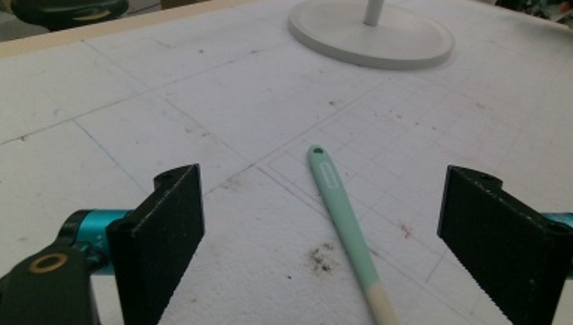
Of the two, the spot at (398,83) and the spot at (133,184), which is closest to the camera?
1. the spot at (398,83)
2. the spot at (133,184)
-> 2
For this image, determine the depth of the brush handle at (347,231).
1. 18 cm
2. 32 cm
-> 1
Now determine: the spot at (379,213) or the spot at (528,243), which is farther from the camera?
1. the spot at (528,243)
2. the spot at (379,213)
-> 2
Roughly how far is the brush handle at (347,231) from the spot at (528,243) in the actual scene?
1. 12 cm
2. 23 cm
3. 3 cm
4. 6 cm
-> 1
